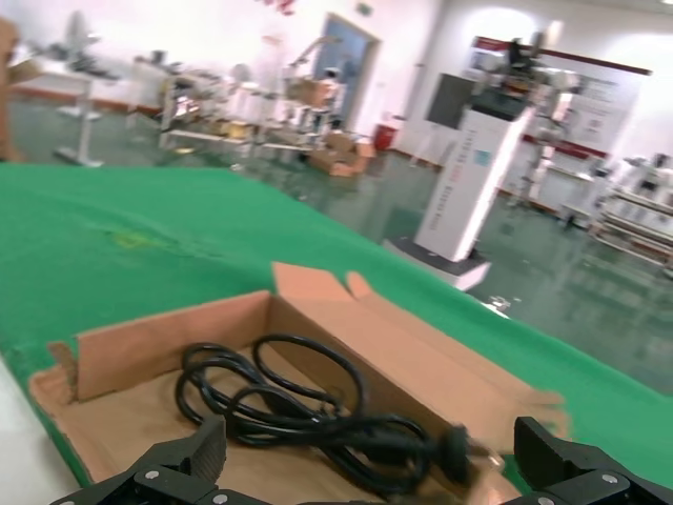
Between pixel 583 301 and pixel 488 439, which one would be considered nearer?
pixel 488 439

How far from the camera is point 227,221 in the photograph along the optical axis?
2.217 feet

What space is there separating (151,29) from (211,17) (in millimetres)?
661

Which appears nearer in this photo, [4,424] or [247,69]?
[4,424]

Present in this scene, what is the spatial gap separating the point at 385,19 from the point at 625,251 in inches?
170.77

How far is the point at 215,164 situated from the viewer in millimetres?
3936

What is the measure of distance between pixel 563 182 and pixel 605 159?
1.823 ft

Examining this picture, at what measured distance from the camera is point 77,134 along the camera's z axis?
3.71 m

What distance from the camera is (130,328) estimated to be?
29.5 centimetres

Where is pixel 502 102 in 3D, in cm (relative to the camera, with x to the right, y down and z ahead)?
(87.3, -81.4, 218.7)

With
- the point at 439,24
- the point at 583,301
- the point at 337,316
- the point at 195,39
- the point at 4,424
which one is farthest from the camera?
the point at 439,24

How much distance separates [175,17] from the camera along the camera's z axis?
417.4 cm

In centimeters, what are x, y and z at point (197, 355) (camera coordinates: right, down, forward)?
(-12.0, 8.5, 34.9)

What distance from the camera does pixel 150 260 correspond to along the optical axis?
48.9 centimetres

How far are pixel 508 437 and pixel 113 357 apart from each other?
0.997 ft

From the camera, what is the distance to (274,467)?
285 mm

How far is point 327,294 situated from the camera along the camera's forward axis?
0.50 meters

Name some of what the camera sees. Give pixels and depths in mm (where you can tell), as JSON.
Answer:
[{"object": "cords", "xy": [285, 404]}, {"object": "plug", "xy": [457, 447], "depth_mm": 265}]
